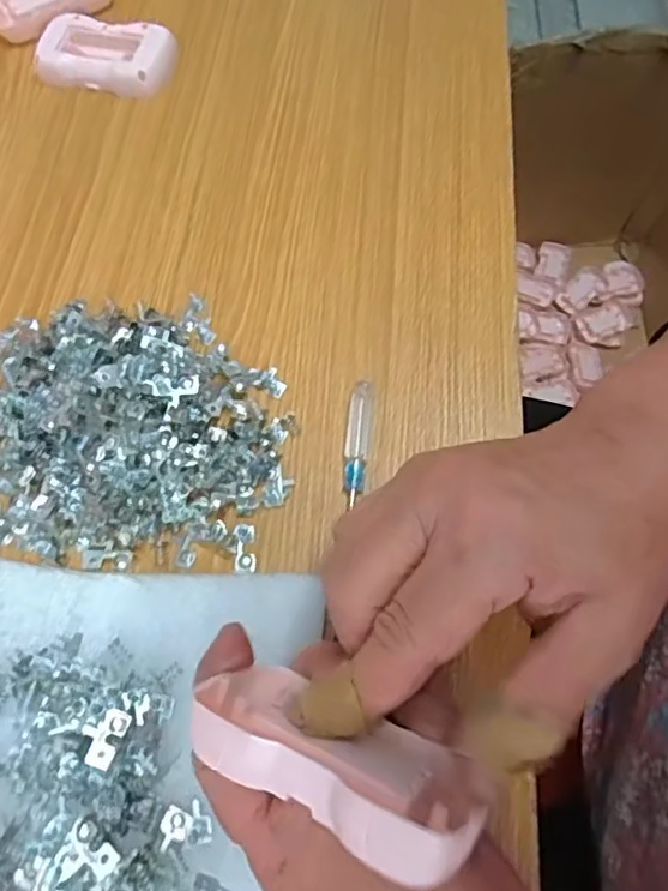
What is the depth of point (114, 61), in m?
0.430
